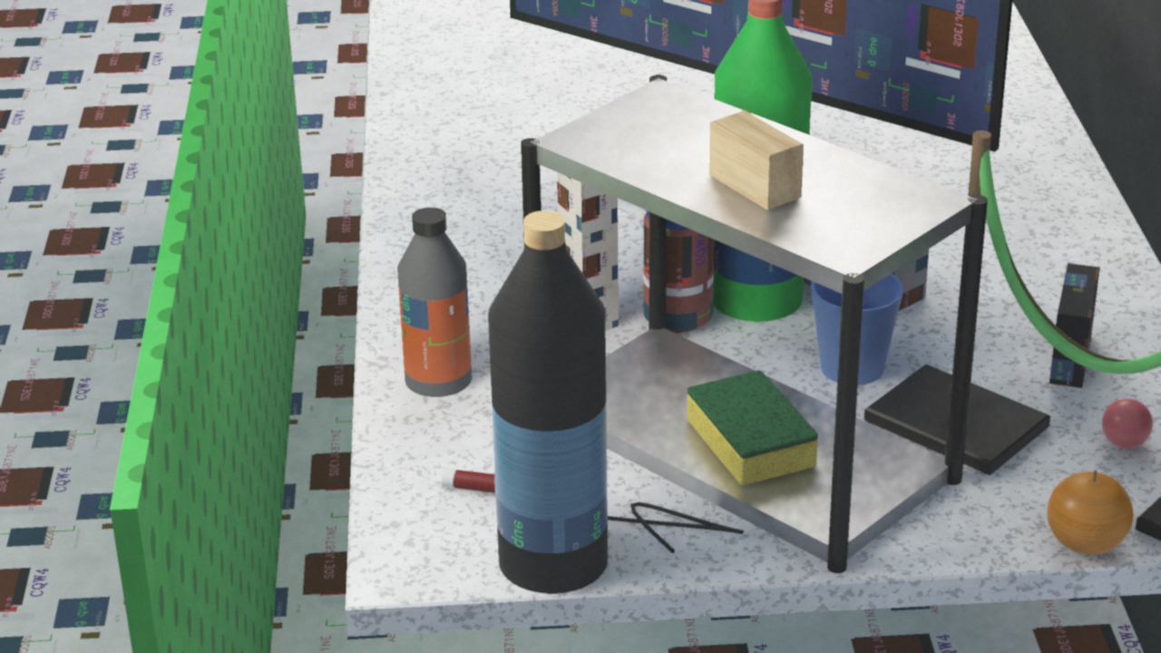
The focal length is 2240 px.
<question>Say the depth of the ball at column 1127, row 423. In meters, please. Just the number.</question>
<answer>1.89</answer>
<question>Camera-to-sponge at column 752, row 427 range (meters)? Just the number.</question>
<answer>1.86</answer>
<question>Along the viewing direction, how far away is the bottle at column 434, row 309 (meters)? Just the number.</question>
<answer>1.95</answer>
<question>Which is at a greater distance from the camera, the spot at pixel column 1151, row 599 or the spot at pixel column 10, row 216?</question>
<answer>spot at pixel column 10, row 216</answer>
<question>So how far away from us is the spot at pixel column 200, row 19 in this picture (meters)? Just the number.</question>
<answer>4.19</answer>
